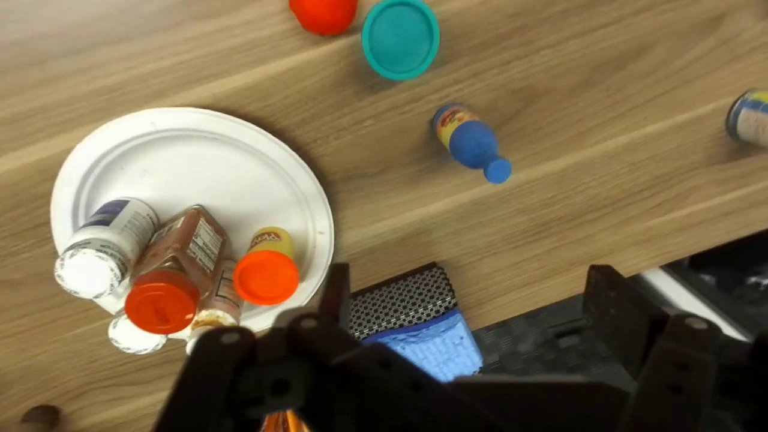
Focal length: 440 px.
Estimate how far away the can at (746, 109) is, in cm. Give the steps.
Physical size ≈ 4.5 cm
Edge pixels: (746, 91), (746, 141)
Size in the image = 141 - 91 = 50 px
Distance from the camera = focal length × physical size / size in the image = 440 × 4.5 / 50 = 39.6 cm
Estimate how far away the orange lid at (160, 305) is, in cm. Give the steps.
Physical size ≈ 4.4 cm
Edge pixels: (154, 333), (169, 270)
Size in the image = √((169 - 154)² + (333 - 270)²) = 65 px
Distance from the camera = focal length × physical size / size in the image = 440 × 4.4 / 65 = 29.8 cm
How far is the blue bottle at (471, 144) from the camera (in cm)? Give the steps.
Physical size ≈ 3.2 cm
Edge pixels: (456, 160), (489, 127)
Size in the image = √((489 - 456)² + (160 - 127)²) = 47 px
Distance from the camera = focal length × physical size / size in the image = 440 × 3.2 / 47 = 30.0 cm
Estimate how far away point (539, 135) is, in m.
0.390
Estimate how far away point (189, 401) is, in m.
0.086
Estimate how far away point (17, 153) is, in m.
0.332
